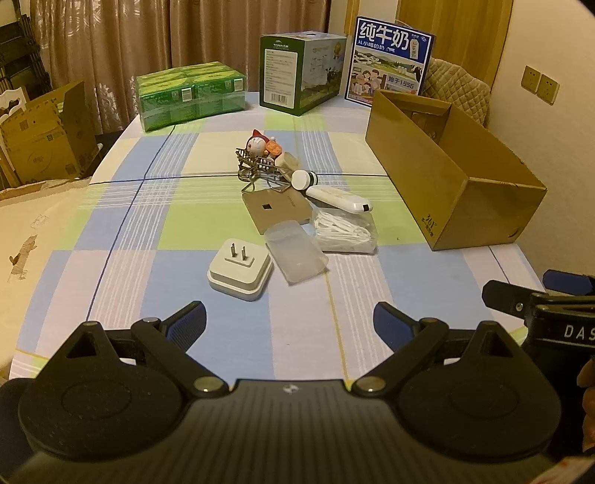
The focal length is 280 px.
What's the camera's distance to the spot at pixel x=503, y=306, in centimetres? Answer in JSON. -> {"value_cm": 13.7}
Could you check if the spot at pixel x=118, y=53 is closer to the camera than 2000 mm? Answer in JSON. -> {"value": true}
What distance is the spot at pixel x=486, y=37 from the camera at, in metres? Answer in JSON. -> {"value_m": 0.621}
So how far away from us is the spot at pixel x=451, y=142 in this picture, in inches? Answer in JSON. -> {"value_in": 22.0}
